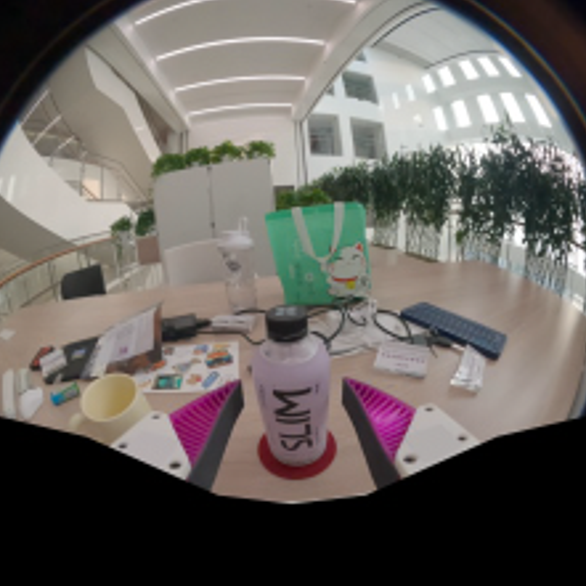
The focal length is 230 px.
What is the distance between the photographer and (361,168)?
145.66 inches

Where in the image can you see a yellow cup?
(110, 401)

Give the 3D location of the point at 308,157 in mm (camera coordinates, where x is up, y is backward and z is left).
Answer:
(4259, -6403, -500)

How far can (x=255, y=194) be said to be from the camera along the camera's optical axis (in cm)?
271.2

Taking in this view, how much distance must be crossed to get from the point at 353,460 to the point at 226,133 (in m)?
8.49

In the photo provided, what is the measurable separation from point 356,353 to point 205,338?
1.045ft

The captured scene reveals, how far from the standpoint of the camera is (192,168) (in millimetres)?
2443

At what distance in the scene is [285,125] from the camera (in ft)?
20.82

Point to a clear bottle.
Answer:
[293, 396]

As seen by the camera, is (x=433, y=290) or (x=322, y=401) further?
(x=433, y=290)

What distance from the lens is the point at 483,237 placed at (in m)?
1.86

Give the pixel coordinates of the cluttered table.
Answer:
(499, 383)

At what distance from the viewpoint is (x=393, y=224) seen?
3.27m

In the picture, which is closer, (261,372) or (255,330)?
(261,372)

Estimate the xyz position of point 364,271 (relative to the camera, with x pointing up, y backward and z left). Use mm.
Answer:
(55, -576, -184)

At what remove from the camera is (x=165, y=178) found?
2397 millimetres

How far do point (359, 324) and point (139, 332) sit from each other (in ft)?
1.61

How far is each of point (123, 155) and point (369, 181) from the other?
591.7cm

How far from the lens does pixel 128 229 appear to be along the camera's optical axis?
2.61 m

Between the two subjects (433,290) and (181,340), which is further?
(433,290)
